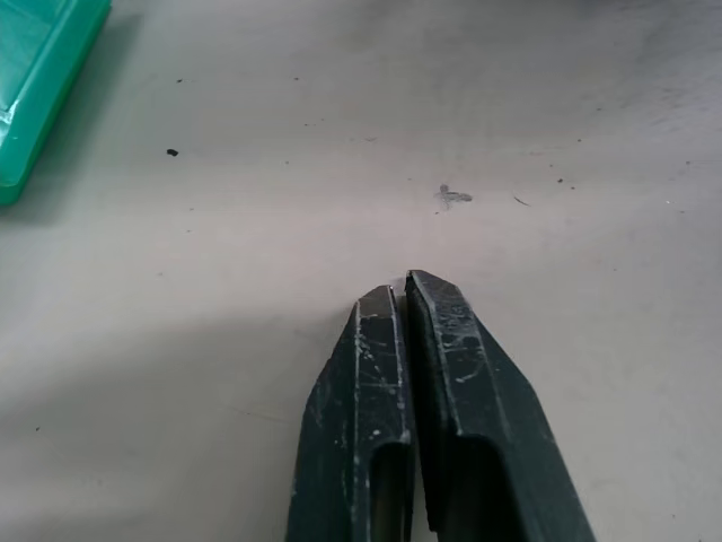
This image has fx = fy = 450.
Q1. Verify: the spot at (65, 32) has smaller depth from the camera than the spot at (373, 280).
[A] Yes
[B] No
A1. B

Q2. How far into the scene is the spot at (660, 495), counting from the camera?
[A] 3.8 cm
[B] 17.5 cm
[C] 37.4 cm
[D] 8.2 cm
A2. D

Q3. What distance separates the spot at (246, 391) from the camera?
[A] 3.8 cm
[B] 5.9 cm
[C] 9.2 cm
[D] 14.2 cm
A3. C

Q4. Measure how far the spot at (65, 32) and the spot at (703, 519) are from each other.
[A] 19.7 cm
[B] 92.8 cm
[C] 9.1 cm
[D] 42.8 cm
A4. A

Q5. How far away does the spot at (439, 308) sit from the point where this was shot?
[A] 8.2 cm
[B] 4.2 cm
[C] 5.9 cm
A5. A

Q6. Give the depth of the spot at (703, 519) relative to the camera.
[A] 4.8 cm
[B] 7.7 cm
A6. B

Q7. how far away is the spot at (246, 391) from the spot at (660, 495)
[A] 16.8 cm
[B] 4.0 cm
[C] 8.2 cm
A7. C

